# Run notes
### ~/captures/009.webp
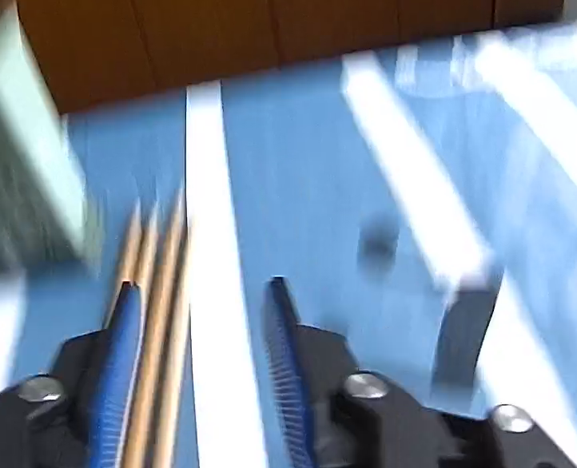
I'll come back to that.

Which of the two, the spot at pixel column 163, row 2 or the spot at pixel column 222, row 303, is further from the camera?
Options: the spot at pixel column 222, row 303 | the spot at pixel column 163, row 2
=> the spot at pixel column 163, row 2
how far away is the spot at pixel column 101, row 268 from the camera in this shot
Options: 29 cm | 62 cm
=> 29 cm
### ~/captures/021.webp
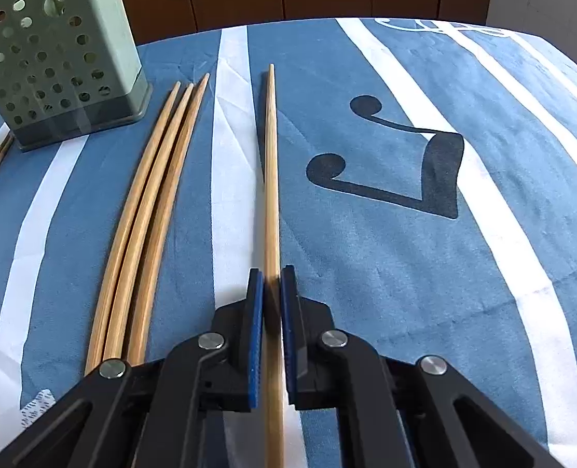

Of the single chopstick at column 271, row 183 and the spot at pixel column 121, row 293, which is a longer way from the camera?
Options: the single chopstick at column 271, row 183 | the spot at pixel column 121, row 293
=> the single chopstick at column 271, row 183
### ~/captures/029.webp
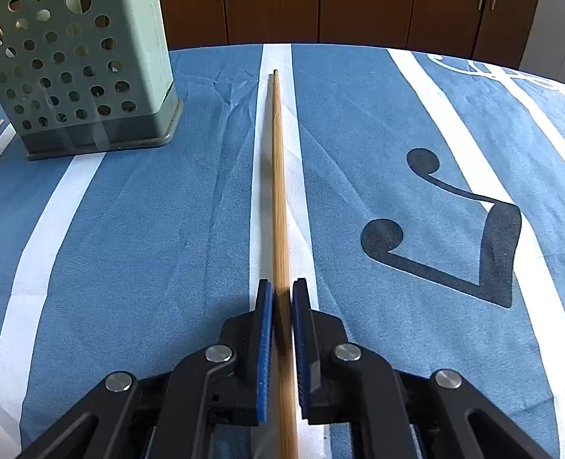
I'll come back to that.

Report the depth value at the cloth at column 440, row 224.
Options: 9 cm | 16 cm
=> 16 cm
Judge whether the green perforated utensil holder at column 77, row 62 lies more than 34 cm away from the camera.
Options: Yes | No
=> No
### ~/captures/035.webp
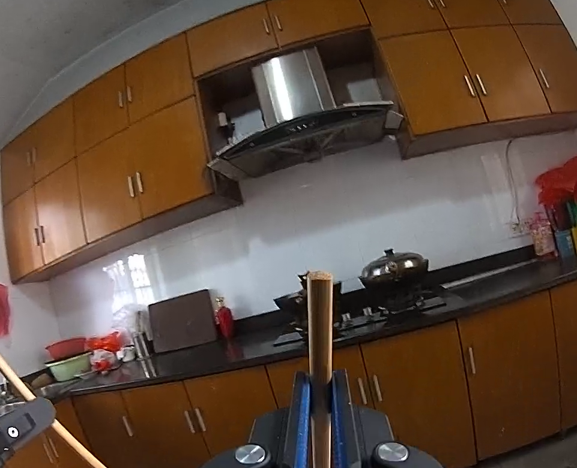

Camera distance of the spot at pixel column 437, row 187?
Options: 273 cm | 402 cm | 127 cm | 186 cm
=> 186 cm
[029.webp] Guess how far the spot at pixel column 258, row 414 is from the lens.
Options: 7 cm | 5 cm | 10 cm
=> 7 cm
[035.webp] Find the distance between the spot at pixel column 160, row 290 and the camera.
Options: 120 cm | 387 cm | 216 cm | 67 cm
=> 216 cm
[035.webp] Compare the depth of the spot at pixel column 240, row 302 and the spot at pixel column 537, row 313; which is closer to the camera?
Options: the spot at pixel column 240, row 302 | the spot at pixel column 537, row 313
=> the spot at pixel column 537, row 313
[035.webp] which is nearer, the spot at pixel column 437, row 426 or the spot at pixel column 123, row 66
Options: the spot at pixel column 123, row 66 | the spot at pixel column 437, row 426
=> the spot at pixel column 437, row 426
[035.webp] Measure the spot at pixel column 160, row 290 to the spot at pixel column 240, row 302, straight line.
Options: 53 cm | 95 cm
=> 53 cm
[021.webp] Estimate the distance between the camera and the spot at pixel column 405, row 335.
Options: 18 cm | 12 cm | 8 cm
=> 12 cm
